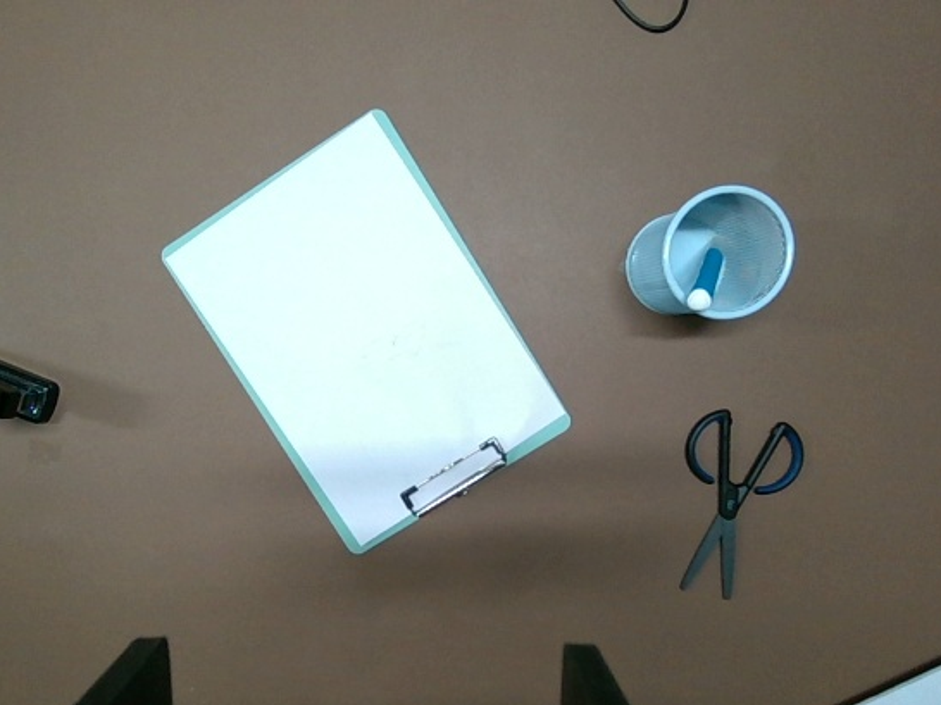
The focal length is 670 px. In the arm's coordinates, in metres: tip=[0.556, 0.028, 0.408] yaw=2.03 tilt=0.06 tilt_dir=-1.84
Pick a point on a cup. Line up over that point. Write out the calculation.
Cup: at (650, 274)
Going straight down, the gripper lands at: (419, 449)
Error right in the image ≈ 0.175 m
Error up in the image ≈ 0.135 m
Image right, in the arm's axes = (cos(yaw), sin(yaw)) = (cos(2.03), sin(2.03)) = (-0.443, 0.896)
Image up, in the arm's axes = (-sin(yaw), cos(yaw)) = (-0.896, -0.443)
Move = error right × image right + error up × image up = 0.175 × (-0.443, 0.896) + 0.135 × (-0.896, -0.443) = (-0.198, 0.097) m
Target = tip + move = (0.556, 0.028) + (-0.198, 0.097) = (0.358, 0.125) m
Distance to move = √((-0.198)² + 0.097²) = 0.220 m
Lined up already (within 0.02 m)? 0.220 ≥ 0.02, so no
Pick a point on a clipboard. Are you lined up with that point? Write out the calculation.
Clipboard: at (364, 345)
Going straight down, the gripper lands at: (419, 449)
Error right in the image ≈ -0.045 m
Error up in the image ≈ 0.088 m
Image right, in the arm's axes = (cos(yaw), sin(yaw)) = (cos(2.03), sin(2.03)) = (-0.443, 0.896)
Image up, in the arm's axes = (-sin(yaw), cos(yaw)) = (-0.896, -0.443)
Move = error right × image right + error up × image up = -0.045 × (-0.443, 0.896) + 0.088 × (-0.896, -0.443) = (-0.059, -0.079) m
Target = tip + move = (0.556, 0.028) + (-0.059, -0.079) = (0.497, -0.051) m
Distance to move = √((-0.059)² + (-0.079)²) = 0.099 m
Lined up (within 0.02 m)? 0.099 ≥ 0.02, so no
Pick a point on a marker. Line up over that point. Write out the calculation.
Marker: at (705, 274)
Going straight down, the gripper lands at: (419, 449)
Error right in the image ≈ 0.207 m
Error up in the image ≈ 0.132 m
Image right, in the arm's axes = (cos(yaw), sin(yaw)) = (cos(2.03), sin(2.03)) = (-0.443, 0.896)
Image up, in the arm's axes = (-sin(yaw), cos(yaw)) = (-0.896, -0.443)
Move = error right × image right + error up × image up = 0.207 × (-0.443, 0.896) + 0.132 × (-0.896, -0.443) = (-0.210, 0.127) m
Target = tip + move = (0.556, 0.028) + (-0.210, 0.127) = (0.346, 0.155) m
Distance to move = √((-0.210)² + 0.127²) = 0.245 m
Lined up already (within 0.02 m)? 0.245 ≥ 0.02, so no
